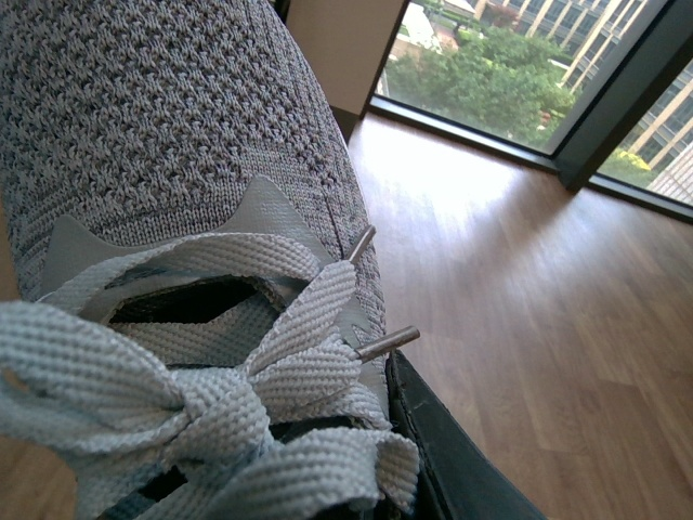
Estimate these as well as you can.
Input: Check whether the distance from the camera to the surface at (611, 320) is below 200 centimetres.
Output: yes
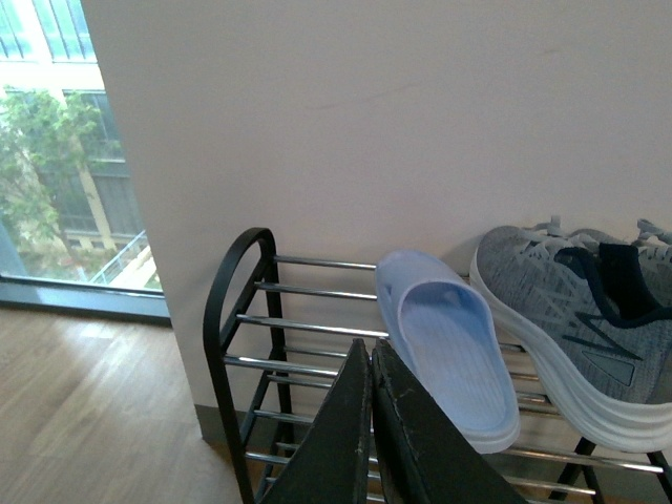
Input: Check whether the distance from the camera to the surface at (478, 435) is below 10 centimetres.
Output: no
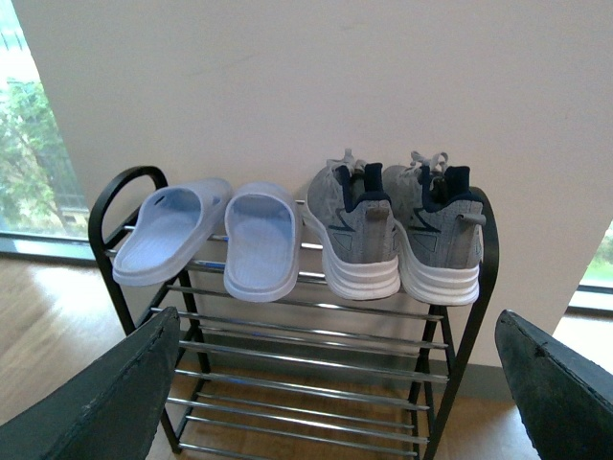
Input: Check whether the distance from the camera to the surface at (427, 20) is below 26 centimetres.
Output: no
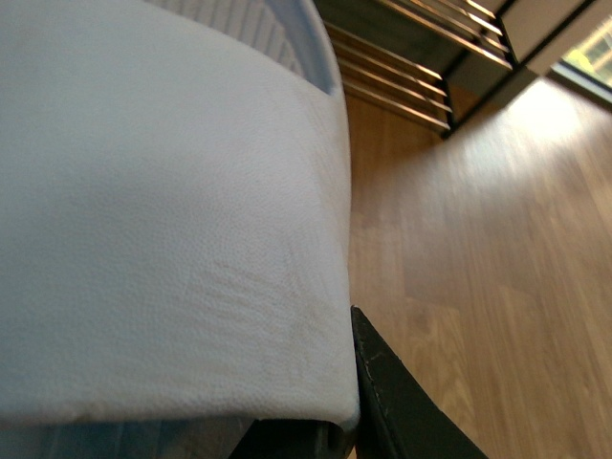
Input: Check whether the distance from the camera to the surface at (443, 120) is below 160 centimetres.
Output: yes
